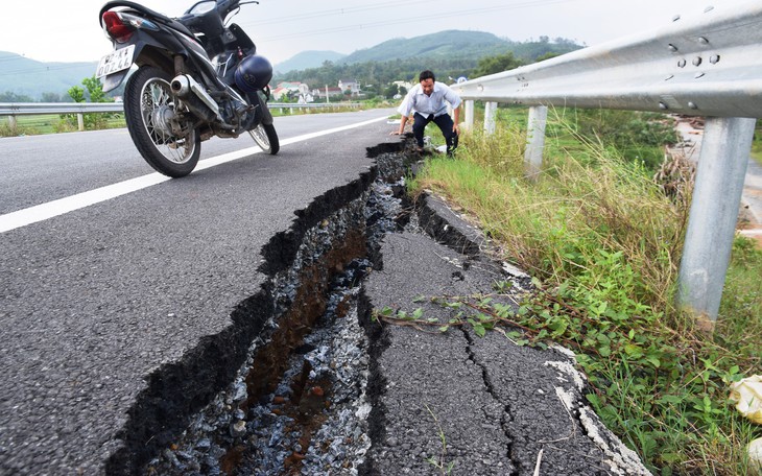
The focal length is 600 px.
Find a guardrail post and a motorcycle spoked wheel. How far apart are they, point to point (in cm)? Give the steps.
Guardrail post: at (713, 215), depth ≈ 186.3 cm
Motorcycle spoked wheel: at (158, 123), depth ≈ 309.5 cm
Offset across the image ≈ 224.7 cm
Depth offset = 309.5 - 186.3 = 123.2 cm
Distance = √(offset across the image² + depth offset²) = √(224.7² + 123.2²) = 256.3 cm
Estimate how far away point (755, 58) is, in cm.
168.6
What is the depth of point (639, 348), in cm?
187.1
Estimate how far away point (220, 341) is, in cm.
175.7
